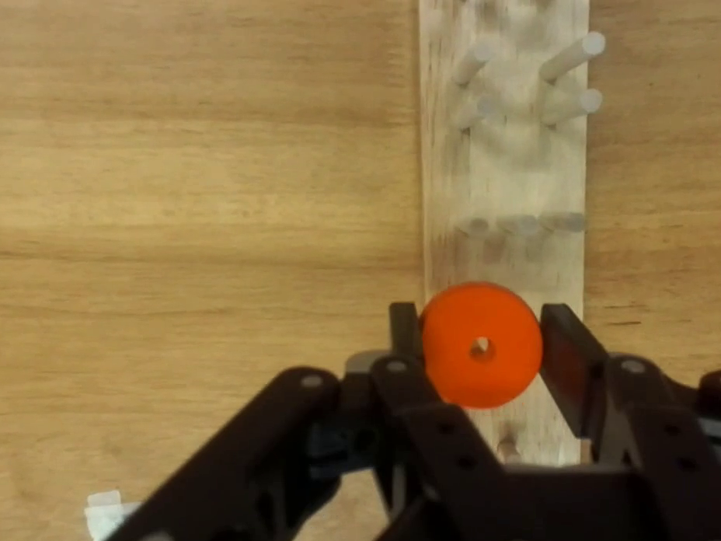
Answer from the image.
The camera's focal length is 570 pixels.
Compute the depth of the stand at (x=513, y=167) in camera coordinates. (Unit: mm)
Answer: Its depth is about 193 millimeters.
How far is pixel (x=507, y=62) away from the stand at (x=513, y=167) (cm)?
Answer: About 3.4 centimeters.
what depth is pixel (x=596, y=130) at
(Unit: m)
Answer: About 0.195 meters.
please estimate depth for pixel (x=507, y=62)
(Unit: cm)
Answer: That's 18.8 centimeters.
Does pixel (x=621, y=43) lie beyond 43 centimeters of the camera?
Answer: No
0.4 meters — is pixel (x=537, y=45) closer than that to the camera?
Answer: Yes
